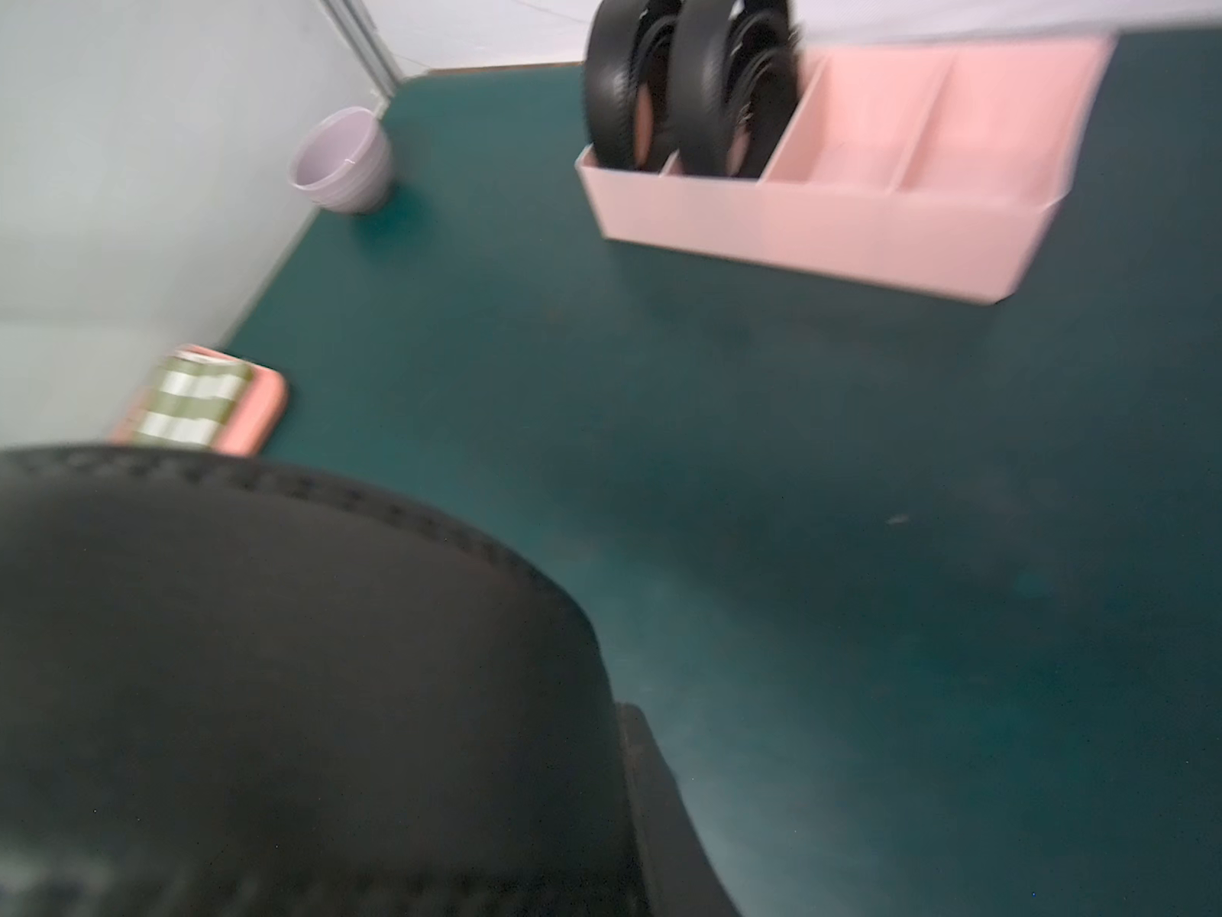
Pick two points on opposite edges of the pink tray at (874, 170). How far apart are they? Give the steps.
Physical size ≈ 15.6 cm
Edge pixels: (843, 47), (852, 278)
Size in the image = √((852 − 843)² + (278 − 47)²) = 231 px
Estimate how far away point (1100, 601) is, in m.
0.24
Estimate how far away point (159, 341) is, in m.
0.60
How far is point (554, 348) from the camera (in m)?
0.43
